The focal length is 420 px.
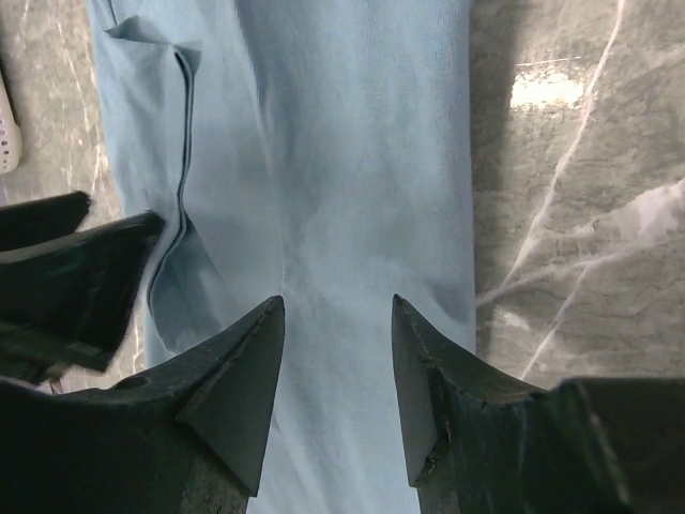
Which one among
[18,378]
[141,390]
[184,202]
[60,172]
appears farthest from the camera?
[60,172]

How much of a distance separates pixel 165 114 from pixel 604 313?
0.761 feet

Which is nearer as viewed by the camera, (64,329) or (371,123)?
(371,123)

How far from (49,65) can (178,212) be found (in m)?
0.243

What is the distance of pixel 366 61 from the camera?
153mm

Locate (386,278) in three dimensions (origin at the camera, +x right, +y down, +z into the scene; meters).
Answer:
(0.015, 0.010, 0.175)

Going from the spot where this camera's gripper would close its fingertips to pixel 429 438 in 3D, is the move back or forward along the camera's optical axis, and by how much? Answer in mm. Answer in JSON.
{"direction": "back", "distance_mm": 75}

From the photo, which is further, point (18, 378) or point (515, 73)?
point (18, 378)

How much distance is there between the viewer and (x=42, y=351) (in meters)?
0.178

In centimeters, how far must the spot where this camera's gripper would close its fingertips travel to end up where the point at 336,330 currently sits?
5.5

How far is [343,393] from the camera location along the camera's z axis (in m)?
0.212

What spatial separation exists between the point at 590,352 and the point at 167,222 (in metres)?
0.227

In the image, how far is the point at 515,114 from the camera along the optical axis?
0.434 feet

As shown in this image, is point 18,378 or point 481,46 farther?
point 18,378

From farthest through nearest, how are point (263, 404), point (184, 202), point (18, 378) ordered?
point (184, 202) → point (18, 378) → point (263, 404)

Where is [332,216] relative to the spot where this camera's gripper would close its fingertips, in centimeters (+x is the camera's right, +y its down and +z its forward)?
(-0.3, -3.5, 3.4)

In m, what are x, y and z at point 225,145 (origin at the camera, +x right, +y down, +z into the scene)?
(-0.062, -0.054, 0.207)

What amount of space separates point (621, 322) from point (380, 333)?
0.093 meters

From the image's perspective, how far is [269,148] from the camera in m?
0.190

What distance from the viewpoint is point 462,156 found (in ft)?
0.465

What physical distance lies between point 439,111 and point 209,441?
11.8 centimetres

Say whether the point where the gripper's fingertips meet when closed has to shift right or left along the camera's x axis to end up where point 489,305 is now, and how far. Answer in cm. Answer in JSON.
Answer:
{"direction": "right", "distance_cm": 5.7}

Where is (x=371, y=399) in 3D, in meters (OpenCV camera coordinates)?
(0.010, 0.070, 0.202)

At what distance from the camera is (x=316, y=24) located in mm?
161

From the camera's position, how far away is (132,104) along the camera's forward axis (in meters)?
0.247

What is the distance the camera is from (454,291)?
157mm

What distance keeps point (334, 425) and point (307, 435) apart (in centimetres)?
2.6
